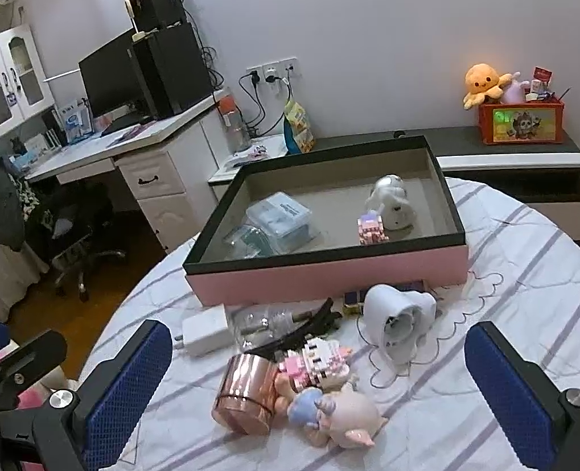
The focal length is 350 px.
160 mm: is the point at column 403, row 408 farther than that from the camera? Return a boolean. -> True
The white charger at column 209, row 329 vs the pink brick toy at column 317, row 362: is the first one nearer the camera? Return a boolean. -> False
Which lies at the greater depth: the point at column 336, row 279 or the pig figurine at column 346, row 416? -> The point at column 336, row 279.
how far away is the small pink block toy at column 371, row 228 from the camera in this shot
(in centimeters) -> ~32.0 cm.
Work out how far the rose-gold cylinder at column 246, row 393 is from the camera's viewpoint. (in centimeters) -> ~23.7 cm.
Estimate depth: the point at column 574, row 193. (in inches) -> ~36.0 in.
